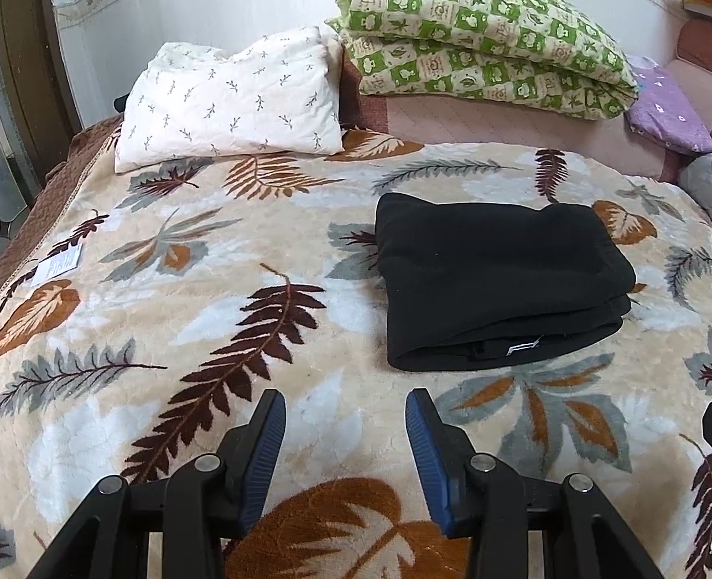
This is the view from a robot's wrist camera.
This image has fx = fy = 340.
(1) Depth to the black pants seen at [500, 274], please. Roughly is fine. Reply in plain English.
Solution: I'd say 21 cm.
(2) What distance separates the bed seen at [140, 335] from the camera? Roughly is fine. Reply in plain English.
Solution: Around 23 cm.
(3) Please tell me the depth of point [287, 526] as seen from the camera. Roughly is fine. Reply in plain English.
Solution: 14 cm from the camera.
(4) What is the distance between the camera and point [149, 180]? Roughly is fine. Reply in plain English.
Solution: The depth is 47 cm.
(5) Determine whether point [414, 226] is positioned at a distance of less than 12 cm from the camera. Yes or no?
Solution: No
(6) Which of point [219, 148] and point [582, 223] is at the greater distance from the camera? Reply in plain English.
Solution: I think point [219, 148].
